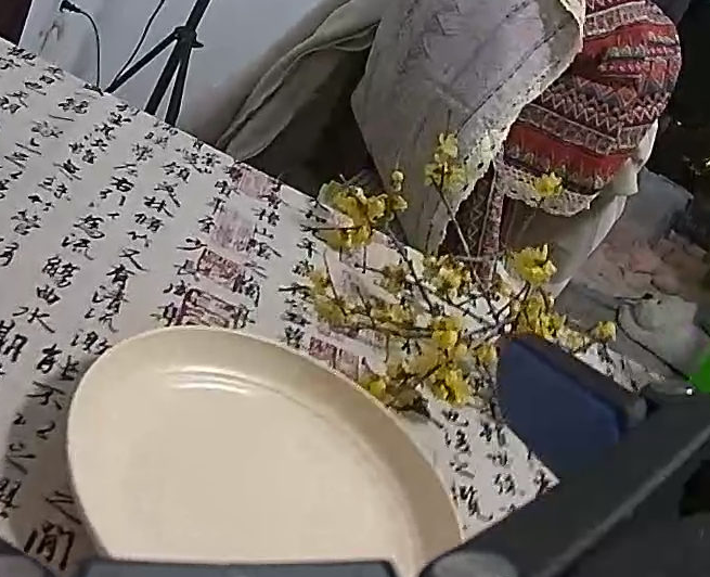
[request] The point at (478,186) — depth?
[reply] 99.9 cm.
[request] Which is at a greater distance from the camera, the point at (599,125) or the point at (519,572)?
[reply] The point at (599,125).
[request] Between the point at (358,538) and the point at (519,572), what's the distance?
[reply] 35.3 cm.
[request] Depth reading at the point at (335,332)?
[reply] 54.8 cm.
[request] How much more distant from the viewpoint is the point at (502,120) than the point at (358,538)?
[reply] 59.5 cm.
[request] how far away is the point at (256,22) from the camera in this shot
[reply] 176.2 cm.
